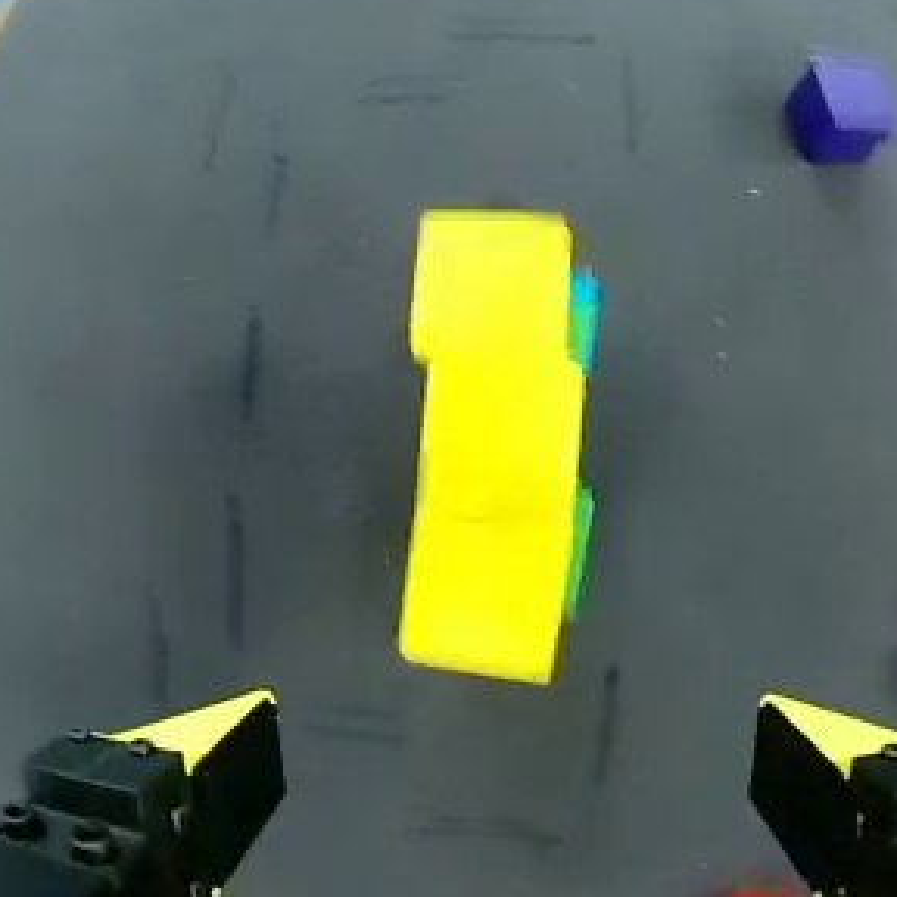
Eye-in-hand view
Input: To widen the gap between the purple cube at pixel (x=839, y=107) and the yellow cube at pixel (x=493, y=272) by moving only the purple cube at pixel (x=839, y=107), should it be shoved right or left in the image?
Output: right
Input: If the purple cube at pixel (x=839, y=107) were in the middle of the frame, which direction, right or left, would the camera turn to put the yellow cube at pixel (x=493, y=272) there instead?
Output: left
